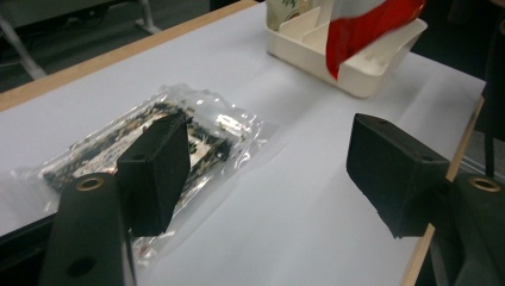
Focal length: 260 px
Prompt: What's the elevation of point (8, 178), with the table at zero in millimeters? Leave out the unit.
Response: 15

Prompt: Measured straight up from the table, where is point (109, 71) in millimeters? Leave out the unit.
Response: 0

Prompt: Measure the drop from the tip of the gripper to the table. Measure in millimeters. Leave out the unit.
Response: 182

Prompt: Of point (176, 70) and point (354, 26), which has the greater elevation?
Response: point (354, 26)

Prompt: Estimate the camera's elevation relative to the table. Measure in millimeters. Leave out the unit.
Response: 260

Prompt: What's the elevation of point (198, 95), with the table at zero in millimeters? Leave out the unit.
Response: 18

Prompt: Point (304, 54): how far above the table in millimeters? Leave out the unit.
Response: 38

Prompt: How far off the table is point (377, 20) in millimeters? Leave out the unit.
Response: 164

